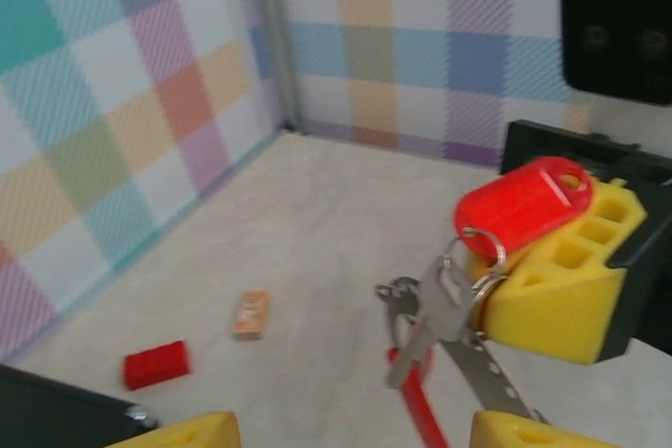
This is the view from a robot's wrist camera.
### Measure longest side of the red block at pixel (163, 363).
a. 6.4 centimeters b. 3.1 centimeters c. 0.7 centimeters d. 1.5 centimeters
a.

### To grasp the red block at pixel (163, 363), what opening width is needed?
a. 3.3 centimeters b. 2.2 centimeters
a.

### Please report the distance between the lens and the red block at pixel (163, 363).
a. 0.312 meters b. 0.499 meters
b.

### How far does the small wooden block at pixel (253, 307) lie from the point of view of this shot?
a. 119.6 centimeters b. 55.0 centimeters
b.

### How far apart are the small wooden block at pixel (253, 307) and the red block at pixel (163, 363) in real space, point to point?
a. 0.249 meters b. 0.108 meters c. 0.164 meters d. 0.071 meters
b.

